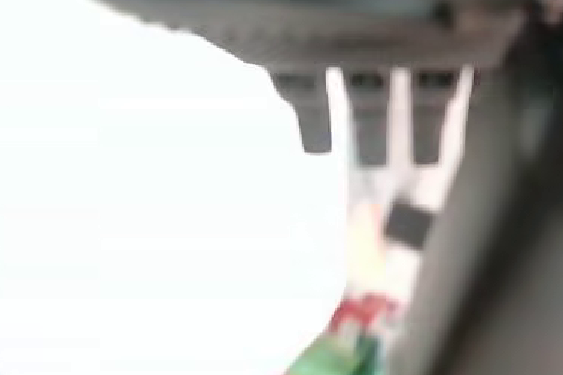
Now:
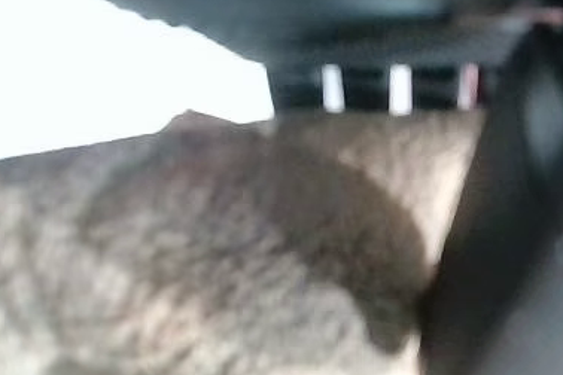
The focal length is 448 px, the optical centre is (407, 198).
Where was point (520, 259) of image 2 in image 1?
on the gripper
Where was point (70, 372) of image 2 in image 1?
out of view
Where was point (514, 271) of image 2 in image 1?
on the gripper
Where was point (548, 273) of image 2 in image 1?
on the gripper
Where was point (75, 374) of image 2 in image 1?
out of view
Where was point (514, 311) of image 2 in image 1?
on the gripper
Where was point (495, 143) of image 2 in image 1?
on the gripper
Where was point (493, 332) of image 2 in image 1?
on the gripper
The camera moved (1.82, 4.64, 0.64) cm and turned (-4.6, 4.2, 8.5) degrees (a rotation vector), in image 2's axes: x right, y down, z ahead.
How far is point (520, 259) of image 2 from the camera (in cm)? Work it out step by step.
Match in image 1: it moves with the camera, so can't triangulate
Depth ≈ 6.2 cm
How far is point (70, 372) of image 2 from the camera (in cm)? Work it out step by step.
Match in image 1: out of view, so can't triangulate
Depth ≈ 8.5 cm
